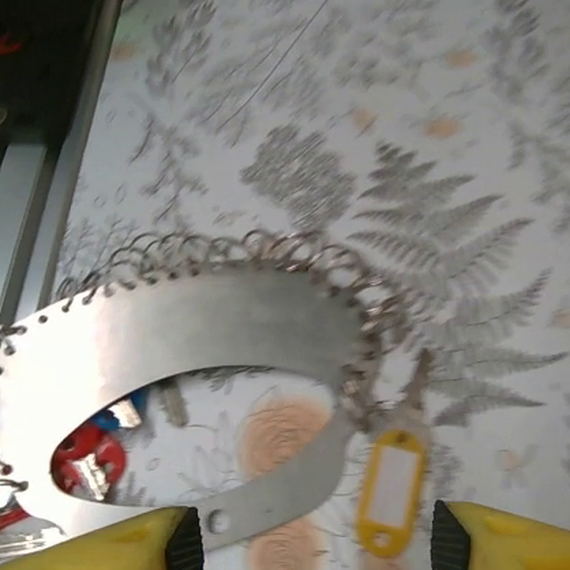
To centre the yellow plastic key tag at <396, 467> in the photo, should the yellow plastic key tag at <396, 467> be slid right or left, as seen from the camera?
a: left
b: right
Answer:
a
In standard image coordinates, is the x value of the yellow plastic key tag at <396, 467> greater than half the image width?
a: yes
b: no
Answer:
a
